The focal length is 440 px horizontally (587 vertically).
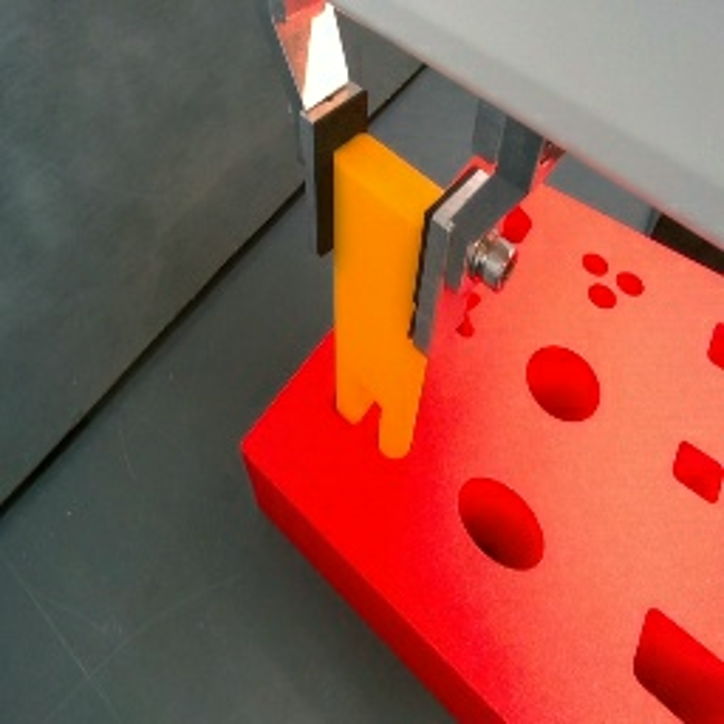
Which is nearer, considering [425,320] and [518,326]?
[425,320]

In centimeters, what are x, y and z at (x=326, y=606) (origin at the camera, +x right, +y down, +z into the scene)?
(-1.3, 8.8, 21.5)

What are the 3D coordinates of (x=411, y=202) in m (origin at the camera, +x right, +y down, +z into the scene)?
(0.016, -0.034, 0.123)

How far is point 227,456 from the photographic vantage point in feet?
0.835

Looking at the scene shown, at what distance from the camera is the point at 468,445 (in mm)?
201

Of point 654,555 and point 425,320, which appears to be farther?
point 654,555

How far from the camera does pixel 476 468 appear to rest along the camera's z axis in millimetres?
195

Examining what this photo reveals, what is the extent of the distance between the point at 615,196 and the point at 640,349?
182 mm

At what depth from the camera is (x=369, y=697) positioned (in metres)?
0.196

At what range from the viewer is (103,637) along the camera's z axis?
0.209 metres

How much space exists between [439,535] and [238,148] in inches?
10.27

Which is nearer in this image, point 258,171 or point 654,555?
point 654,555

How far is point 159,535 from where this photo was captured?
233 millimetres

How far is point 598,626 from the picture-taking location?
6.46 inches

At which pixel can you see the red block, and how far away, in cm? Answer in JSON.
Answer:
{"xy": [581, 581], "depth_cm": 17.2}

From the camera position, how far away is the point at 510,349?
22.6 centimetres

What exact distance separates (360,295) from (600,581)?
12.6cm

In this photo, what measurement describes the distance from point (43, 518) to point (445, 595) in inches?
8.46
